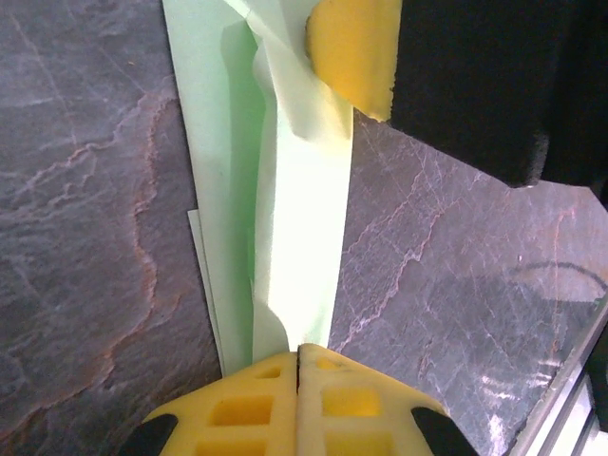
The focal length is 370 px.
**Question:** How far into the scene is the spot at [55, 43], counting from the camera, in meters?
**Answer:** 0.069 meters

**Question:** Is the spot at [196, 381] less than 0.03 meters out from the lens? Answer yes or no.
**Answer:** no

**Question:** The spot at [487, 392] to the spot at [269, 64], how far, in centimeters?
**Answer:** 16.0 centimeters

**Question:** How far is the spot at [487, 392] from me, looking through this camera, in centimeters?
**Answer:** 16.2 centimeters

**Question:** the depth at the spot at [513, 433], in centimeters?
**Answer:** 17.5 centimeters

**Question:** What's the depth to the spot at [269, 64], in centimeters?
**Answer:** 9.3 centimeters

